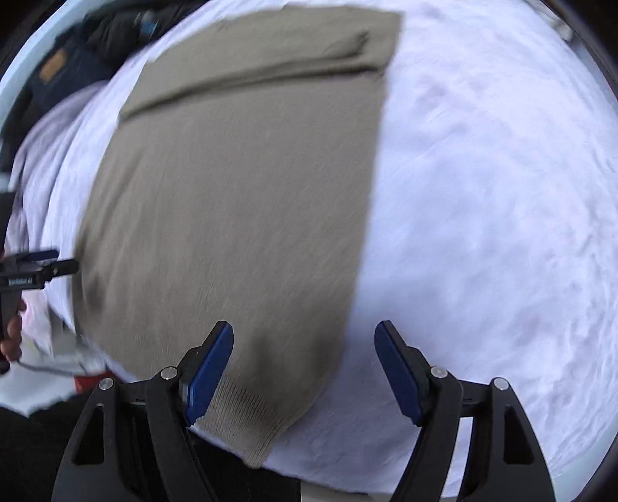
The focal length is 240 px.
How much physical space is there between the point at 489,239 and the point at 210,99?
0.398 meters

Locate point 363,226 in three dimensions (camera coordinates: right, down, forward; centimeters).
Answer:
(5.3, -3.3, 20.4)

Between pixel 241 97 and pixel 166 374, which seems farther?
pixel 241 97

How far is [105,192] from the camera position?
11.84 inches

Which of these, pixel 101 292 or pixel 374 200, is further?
pixel 101 292

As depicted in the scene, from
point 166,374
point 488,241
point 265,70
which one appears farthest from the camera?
point 265,70

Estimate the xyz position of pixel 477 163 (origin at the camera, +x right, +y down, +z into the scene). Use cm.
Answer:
(18.3, -10.5, 18.4)

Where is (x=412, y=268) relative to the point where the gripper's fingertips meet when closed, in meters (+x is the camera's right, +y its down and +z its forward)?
(0.093, -0.033, 0.061)

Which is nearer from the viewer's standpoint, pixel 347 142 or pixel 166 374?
pixel 166 374

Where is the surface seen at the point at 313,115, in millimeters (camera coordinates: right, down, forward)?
(10, -167, 229)

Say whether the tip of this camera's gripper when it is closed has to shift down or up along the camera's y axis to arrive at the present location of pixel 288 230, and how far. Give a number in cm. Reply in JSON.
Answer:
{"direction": "up", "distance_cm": 6.7}

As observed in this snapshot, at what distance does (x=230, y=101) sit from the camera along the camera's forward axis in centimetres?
26.1

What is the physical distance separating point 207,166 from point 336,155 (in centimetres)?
15.3

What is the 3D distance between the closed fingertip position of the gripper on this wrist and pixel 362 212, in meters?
0.124

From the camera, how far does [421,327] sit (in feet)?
0.594

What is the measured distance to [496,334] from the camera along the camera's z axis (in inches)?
6.36

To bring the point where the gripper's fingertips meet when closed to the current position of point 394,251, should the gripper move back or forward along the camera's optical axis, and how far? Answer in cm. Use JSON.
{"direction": "forward", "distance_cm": 6.6}

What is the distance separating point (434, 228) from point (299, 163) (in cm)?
14.5

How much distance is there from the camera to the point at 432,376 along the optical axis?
7.1 cm

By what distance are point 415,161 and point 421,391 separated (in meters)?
0.209

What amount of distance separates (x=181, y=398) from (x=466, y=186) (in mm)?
266

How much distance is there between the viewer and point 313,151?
22.3 centimetres

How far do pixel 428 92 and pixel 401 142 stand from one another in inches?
3.98

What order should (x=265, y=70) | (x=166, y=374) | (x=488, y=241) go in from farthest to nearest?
(x=265, y=70)
(x=488, y=241)
(x=166, y=374)

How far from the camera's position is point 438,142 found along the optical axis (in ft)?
0.641

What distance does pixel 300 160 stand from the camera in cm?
22.5

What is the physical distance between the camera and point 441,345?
0.571 feet
